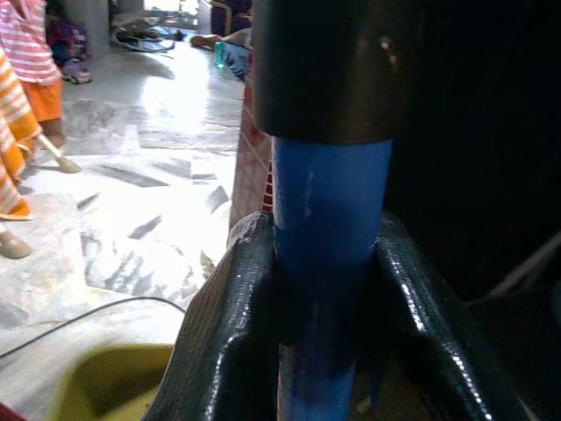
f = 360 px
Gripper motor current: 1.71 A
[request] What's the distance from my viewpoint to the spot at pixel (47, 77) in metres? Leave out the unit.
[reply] 1.383
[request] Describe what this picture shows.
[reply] A gripper with dark fingers holds an upright blue and black cylindrical object indoors, with a yellow object below and people partly visible in the background.
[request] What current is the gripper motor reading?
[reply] The gripper motor current reads 1.71 A.
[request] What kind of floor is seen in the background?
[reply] It is a shiny, pale floor with grey marbled patches.
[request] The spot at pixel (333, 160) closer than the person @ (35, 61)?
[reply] Yes.
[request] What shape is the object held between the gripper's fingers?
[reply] A long cylinder
